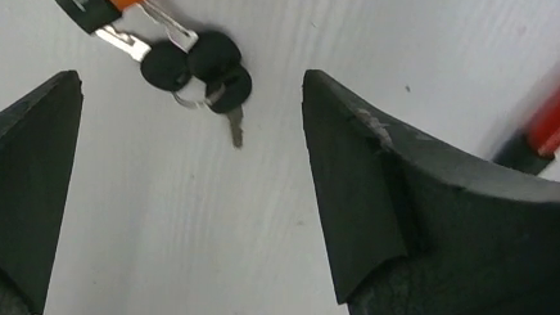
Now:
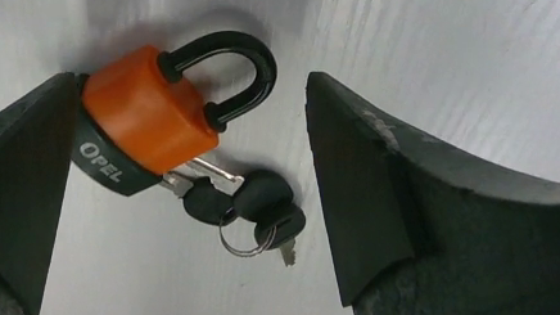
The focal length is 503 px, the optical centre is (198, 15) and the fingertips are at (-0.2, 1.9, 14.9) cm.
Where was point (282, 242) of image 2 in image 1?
[230, 108]
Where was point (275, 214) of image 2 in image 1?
[223, 71]
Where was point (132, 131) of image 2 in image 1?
out of view
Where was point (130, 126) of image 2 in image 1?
out of view
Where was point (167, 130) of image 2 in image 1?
out of view
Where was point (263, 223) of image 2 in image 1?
[213, 79]
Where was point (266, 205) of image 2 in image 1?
[216, 64]
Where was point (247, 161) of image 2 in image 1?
[200, 20]
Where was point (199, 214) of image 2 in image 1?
[155, 78]
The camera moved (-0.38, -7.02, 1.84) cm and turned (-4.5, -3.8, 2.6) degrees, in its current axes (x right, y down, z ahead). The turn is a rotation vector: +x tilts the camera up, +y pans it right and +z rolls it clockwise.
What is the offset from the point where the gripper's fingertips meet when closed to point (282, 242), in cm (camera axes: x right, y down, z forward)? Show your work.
Match in image 1: (230, 108)
Lens distortion: small
With the camera's turn undone = (230, 108) rotated by (4.5, 3.8, -2.6) degrees = (266, 66)
Shift in y = 66 - 242 = -176 px
Pixels from centre = 66 - 15 = 51 px
Depth = (focal length * move down - pixels from centre * move ahead) / shift = (503 * (-7.02) - 51 * 1.84) / (-176) = (-3531.06 - 93.84) / (-176) = -3624.9 / (-176) = 20.6 cm
Right of the camera = (x - centre x) * depth / focal length = (282 - 198) * 20.6 / 503 = 3.4 cm
Down from the camera = (y - centre y) * depth / focal length = (242 - 15) * 20.6 / 503 = 9.3 cm
From the fingertips = (right, down, depth) - fingertips = (3.4, 9.3, 20.6) - (-0.2, 1.9, 14.9) = (3.6, 7.4, 5.7) cm
If I closed now, would that point be between the fingertips? no
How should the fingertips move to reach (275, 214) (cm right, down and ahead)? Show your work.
Match in image 1: (223, 71)
Lens distortion: small
With the camera's turn undone = (223, 71) rotated by (4.5, 3.8, -2.6) degrees = (258, 30)
Shift in y = 30 - 214 = -184 px
Pixels from centre = 30 - 15 = 15 px
Depth = (focal length * move down - pixels from centre * move ahead) / shift = (503 * (-7.02) - 15 * 1.84) / (-184) = (-3531.06 - 27.6) / (-184) = -3558.66 / (-184) = 19.3 cm
Right of the camera = (x - centre x) * depth / focal length = (275 - 198) * 19.3 / 503 = 3.0 cm
Down from the camera = (y - centre y) * depth / focal length = (214 - 15) * 19.3 / 503 = 7.6 cm
From the fingertips = (right, down, depth) - fingertips = (3.0, 7.6, 19.3) - (-0.2, 1.9, 14.9) = (3.2, 5.7, 4.4) cm
If I closed now, would that point be between the fingertips? no
